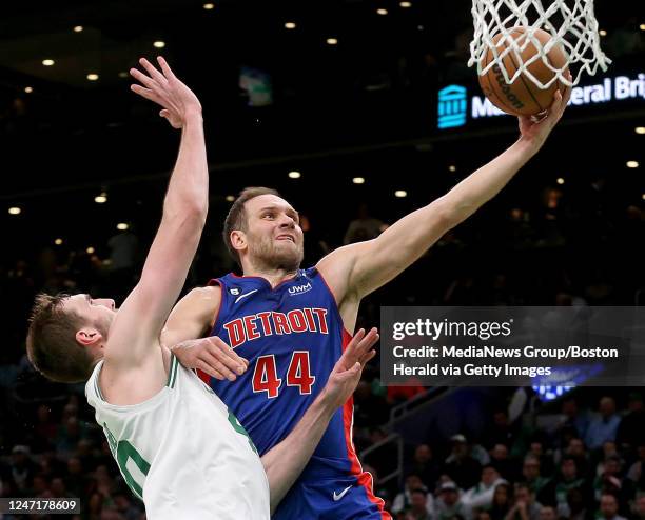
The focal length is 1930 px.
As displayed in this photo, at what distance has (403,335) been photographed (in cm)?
1837

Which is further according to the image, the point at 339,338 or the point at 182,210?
the point at 339,338

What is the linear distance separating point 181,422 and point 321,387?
1216mm

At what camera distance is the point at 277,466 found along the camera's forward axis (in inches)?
236

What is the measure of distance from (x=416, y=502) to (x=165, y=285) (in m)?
11.2

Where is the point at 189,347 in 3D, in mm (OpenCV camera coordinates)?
(-386, 255, 5591)

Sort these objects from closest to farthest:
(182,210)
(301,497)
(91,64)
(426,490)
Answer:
1. (182,210)
2. (301,497)
3. (426,490)
4. (91,64)

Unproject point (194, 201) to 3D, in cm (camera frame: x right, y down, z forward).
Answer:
(-35, -16, 529)

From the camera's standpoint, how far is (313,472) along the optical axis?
20.8 feet

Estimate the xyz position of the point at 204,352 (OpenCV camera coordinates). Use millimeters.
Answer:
(-335, 263, 5511)

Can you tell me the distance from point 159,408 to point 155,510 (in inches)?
10.9

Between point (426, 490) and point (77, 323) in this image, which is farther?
point (426, 490)

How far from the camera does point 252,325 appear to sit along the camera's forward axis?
6629mm

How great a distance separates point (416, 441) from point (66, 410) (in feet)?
13.7

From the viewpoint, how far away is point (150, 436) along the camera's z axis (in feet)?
17.5

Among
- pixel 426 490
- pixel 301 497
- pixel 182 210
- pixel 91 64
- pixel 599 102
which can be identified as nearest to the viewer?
pixel 182 210

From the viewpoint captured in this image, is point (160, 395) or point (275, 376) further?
point (275, 376)

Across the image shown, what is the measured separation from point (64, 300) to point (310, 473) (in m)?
1.10

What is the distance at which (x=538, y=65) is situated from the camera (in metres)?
6.45

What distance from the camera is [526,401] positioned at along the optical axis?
59.3 feet

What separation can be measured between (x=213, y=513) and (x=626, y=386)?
1232 centimetres

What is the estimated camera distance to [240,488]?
17.4 ft

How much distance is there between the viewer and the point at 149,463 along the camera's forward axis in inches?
213
